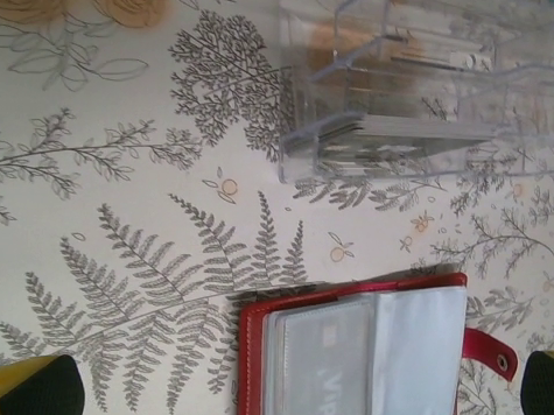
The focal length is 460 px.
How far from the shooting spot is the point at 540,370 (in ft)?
0.277

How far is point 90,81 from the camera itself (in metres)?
0.182

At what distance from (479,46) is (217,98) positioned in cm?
18.3

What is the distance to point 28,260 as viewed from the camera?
0.178 metres

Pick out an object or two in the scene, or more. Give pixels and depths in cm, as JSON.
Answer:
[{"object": "grey VIP card", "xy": [324, 389], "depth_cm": 24.0}]

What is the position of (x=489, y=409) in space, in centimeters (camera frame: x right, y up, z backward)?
(15.7, -15.0, -32.9)

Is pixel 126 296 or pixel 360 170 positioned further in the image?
pixel 360 170

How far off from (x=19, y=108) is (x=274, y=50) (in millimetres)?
113

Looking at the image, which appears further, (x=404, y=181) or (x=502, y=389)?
(x=502, y=389)

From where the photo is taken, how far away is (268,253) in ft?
0.747

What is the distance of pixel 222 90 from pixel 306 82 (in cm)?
4.5

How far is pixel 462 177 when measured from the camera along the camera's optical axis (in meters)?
0.289

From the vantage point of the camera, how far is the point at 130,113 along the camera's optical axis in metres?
0.190

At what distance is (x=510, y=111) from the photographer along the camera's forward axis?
11.96 inches

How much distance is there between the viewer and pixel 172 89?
0.646 feet

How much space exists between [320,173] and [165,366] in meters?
0.120

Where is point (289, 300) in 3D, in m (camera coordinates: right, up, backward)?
(0.007, -0.047, -0.229)

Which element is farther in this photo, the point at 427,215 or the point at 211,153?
the point at 427,215
